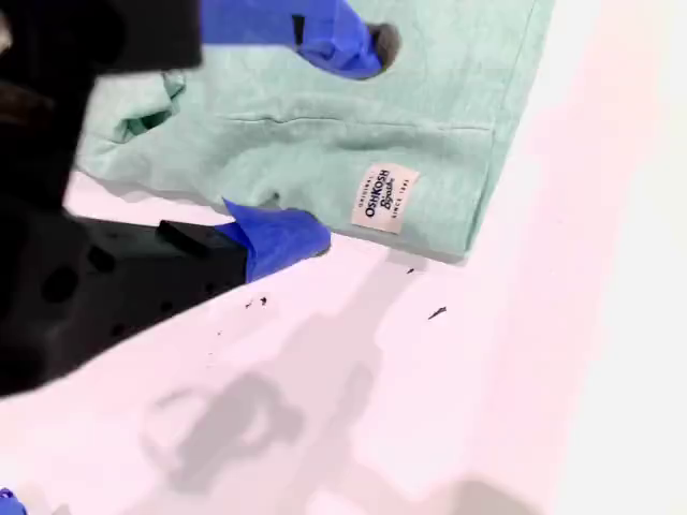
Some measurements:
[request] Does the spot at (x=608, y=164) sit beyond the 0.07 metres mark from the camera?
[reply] yes
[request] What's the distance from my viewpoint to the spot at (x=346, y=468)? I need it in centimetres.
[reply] 14.4 centimetres
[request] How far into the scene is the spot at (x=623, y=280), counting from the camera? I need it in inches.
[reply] 5.1 inches
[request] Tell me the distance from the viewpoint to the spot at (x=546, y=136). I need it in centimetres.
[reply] 14.4 centimetres
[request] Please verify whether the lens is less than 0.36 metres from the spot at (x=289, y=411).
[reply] yes
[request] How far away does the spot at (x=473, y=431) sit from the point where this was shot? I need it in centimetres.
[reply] 13.4 centimetres
